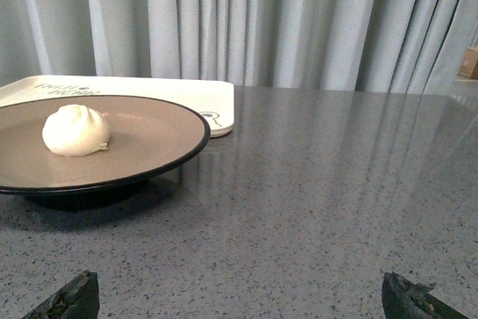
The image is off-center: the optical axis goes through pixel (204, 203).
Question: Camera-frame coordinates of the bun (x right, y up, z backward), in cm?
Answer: -10.6, 6.1, -28.9

